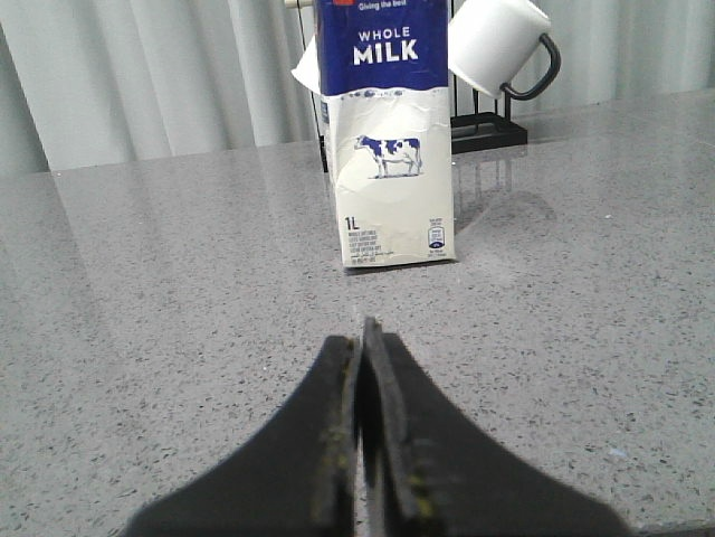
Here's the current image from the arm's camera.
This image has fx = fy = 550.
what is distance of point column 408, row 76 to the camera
31.0 cm

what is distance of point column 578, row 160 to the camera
53.2 cm

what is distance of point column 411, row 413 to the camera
8.2 cm

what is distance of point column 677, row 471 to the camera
18.8 cm

